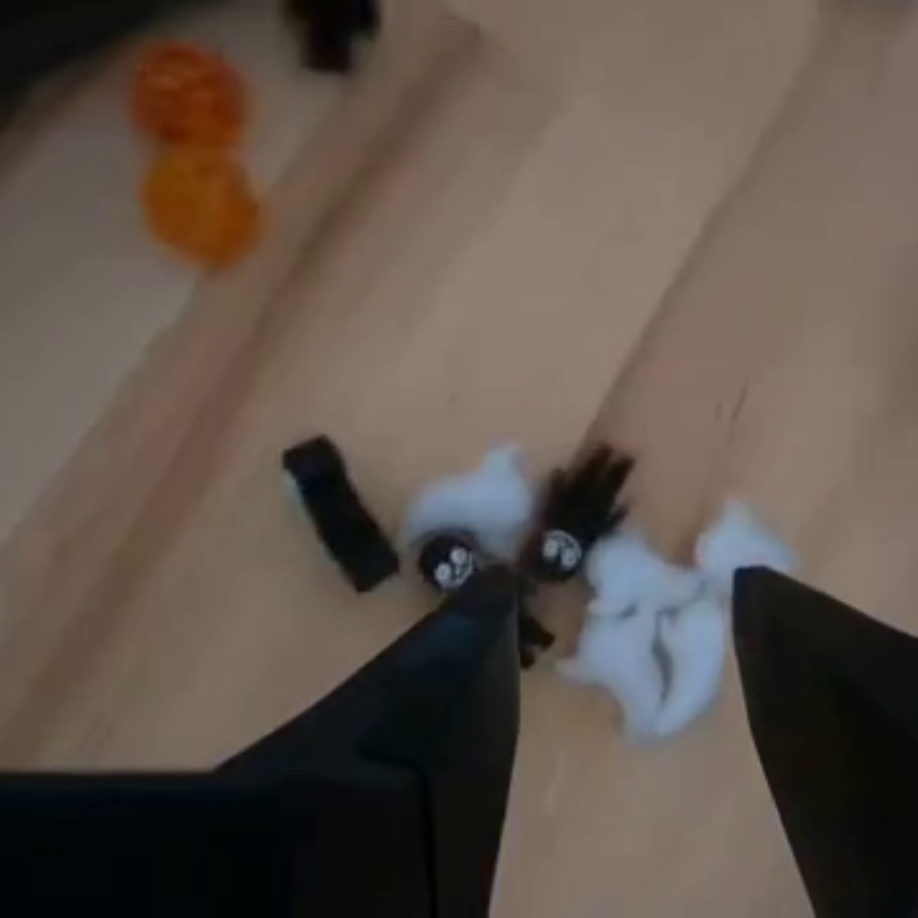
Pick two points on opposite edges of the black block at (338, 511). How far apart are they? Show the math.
Physical size ≈ 3.6 cm
Endpoints: (298, 441), (379, 583)
Size in pixels = √((379 - 298)² + (583 - 441)²) = 163 px
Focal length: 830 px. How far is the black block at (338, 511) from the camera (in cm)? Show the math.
Distance from the camera = focal length · physical size / size in pixels = 830 · 3.6 / 163 = 18.3 cm
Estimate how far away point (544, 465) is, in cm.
19.7
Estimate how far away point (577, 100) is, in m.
0.209
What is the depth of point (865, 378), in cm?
22.4
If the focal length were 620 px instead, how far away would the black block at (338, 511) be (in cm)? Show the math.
Distance from the camera = focal length · physical size / size in pixels = 620 · 3.6 / 163 = 13.7 cm
